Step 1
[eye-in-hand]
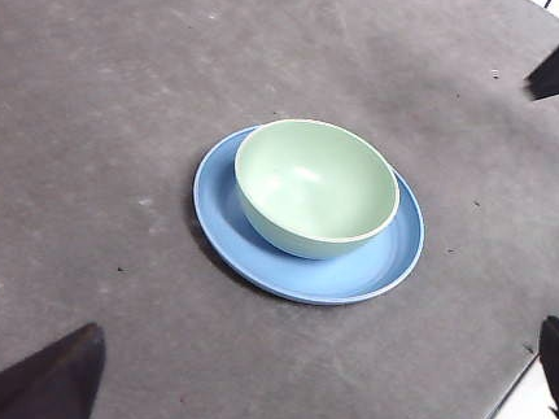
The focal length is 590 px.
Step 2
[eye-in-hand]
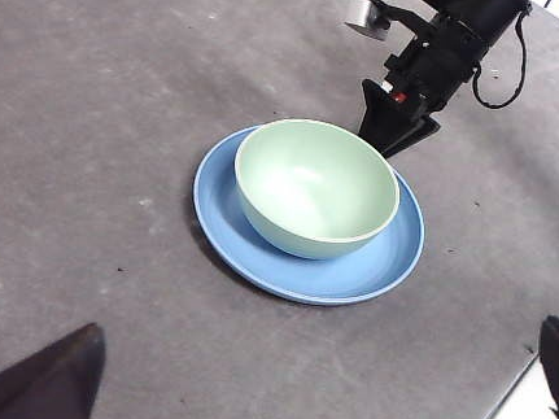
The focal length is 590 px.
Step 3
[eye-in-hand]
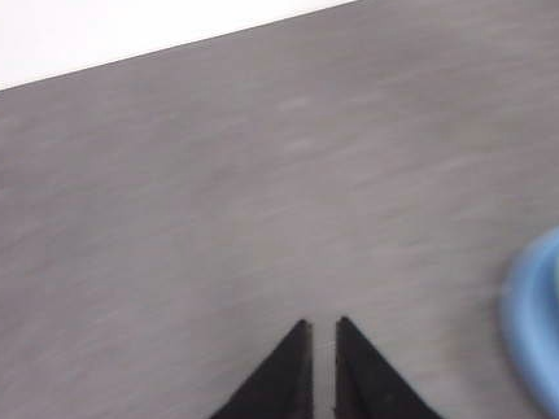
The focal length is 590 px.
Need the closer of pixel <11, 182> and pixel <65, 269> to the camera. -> pixel <65, 269>
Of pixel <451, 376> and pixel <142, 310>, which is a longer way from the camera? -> pixel <142, 310>
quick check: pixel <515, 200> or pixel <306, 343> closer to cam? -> pixel <306, 343>
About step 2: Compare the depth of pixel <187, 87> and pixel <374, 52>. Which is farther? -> pixel <374, 52>
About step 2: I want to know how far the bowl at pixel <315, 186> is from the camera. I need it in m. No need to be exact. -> 0.54
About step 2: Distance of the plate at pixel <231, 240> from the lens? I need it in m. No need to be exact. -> 0.47
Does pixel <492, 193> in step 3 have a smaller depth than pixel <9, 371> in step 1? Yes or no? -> no
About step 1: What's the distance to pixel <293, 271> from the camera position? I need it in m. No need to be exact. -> 0.47
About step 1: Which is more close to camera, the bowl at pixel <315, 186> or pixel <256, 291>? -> pixel <256, 291>
